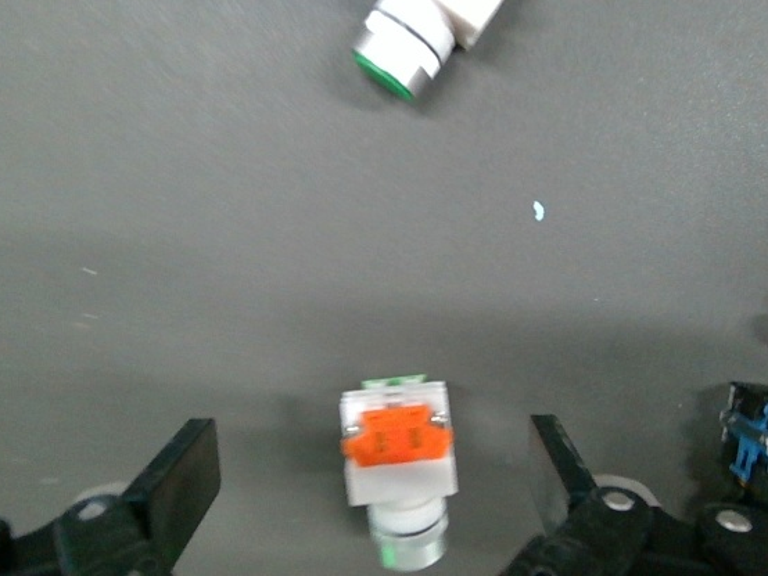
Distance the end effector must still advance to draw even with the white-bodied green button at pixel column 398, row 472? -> 1.7 centimetres
